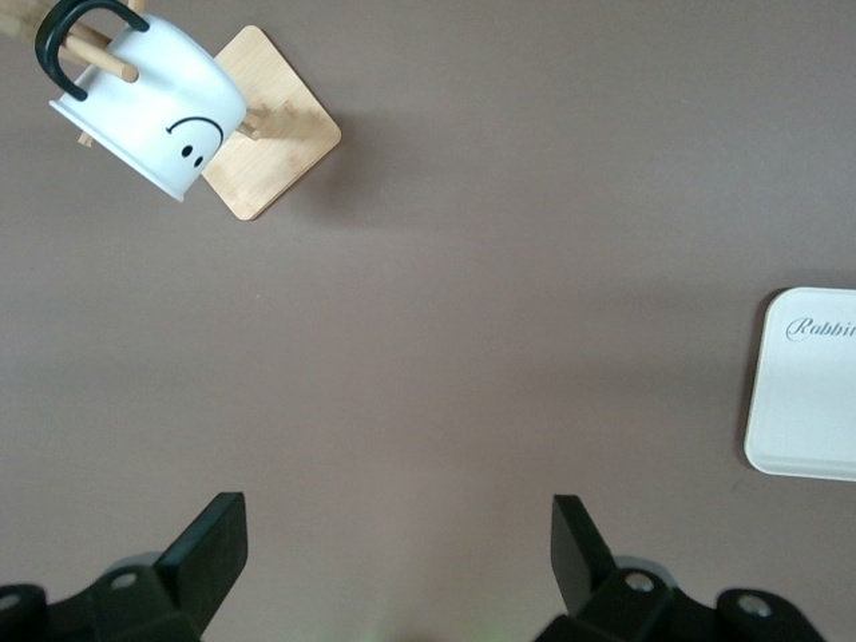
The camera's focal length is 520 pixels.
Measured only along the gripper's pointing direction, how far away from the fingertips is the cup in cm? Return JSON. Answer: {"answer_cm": 17.6}
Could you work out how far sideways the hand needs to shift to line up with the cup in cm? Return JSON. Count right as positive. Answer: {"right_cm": -15.7}
